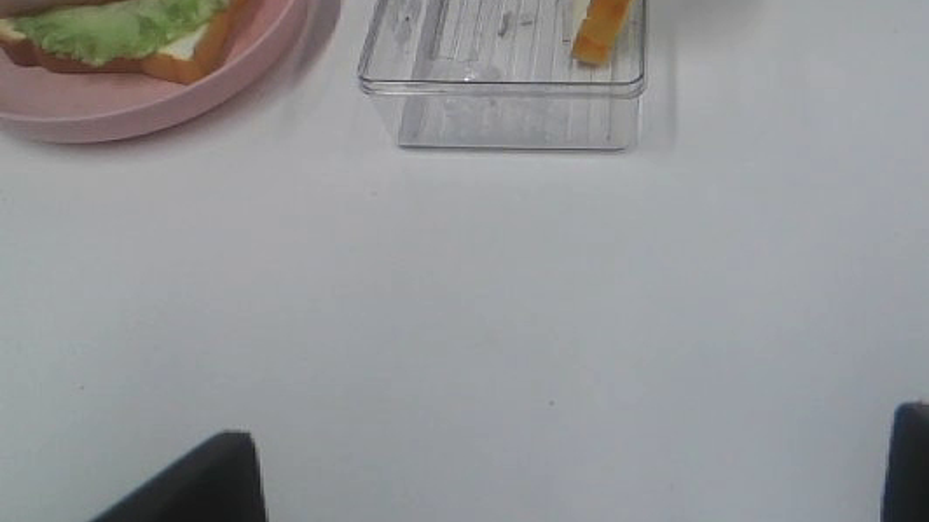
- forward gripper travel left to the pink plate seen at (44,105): 0.352 m.
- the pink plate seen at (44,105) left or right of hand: Left.
